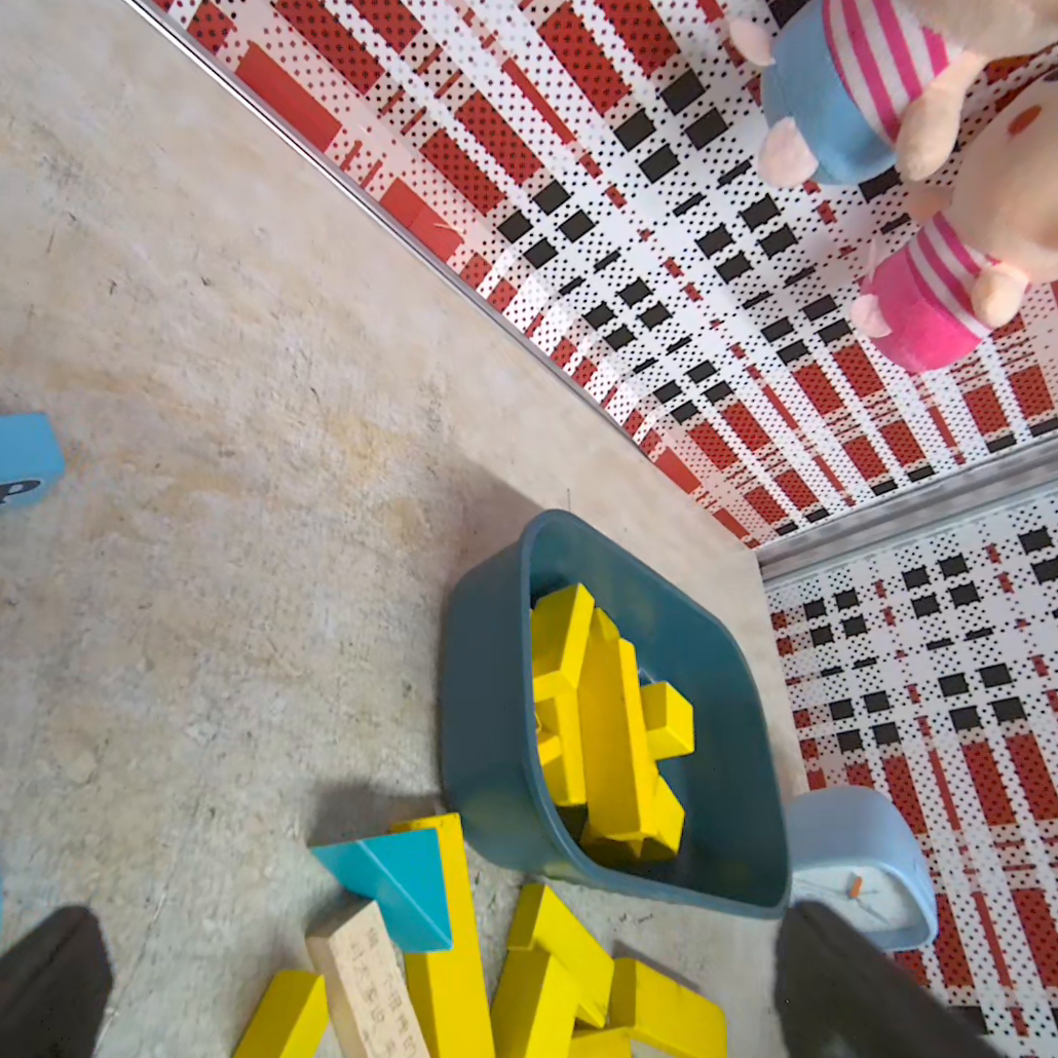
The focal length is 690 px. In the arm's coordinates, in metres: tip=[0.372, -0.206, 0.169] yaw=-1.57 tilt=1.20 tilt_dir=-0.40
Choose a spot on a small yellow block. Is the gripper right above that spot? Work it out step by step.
Small yellow block: pixel (292, 1019)
Going straight down, the gripper lands at: (28, 979)
Gap right in the picture ≈ 0.072 m
Gap up in the picture ≈ -0.009 m
Picture right, in the arm's axes = (cos(yaw), sin(yaw)) = (cos(-1.57), sin(-1.57)) = (0.001, -1.000)
Picture up, in the arm's axes = (-sin(yaw), cos(yaw)) = (1.000, 0.001)
Move = gap right × picture right + gap up × picture up = 0.072 × (0.001, -1.000) + (-0.009) × (1.000, 0.001) = (-0.009, -0.072) m
New position = tip + move = (0.372, -0.206) + (-0.009, -0.072) = (0.363, -0.278) m
Distance to move = √((-0.009)² + (-0.072)²) = 0.073 m
Lined up (within 0.02 m)? 0.073 ≥ 0.02, so no
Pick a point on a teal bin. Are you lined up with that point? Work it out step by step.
Teal bin: pixel (729, 869)
Going straight down, the gripper lands at: (28, 979)
Gap right in the picture ≈ 0.370 m
Gap up in the picture ≈ 0.061 m
Picture right, in the arm's axes = (cos(yaw), sin(yaw)) = (cos(-1.57), sin(-1.57)) = (0.001, -1.000)
Picture up, in the arm's axes = (-sin(yaw), cos(yaw)) = (1.000, 0.001)
Move = gap right × picture right + gap up × picture up = 0.370 × (0.001, -1.000) + 0.061 × (1.000, 0.001) = (0.061, -0.370) m
New position = tip + move = (0.372, -0.206) + (0.061, -0.370) = (0.433, -0.576) m
Distance to move = √(0.061² + (-0.370)²) = 0.375 m
Lined up (within 0.02 m)? 0.375 ≥ 0.02, so no
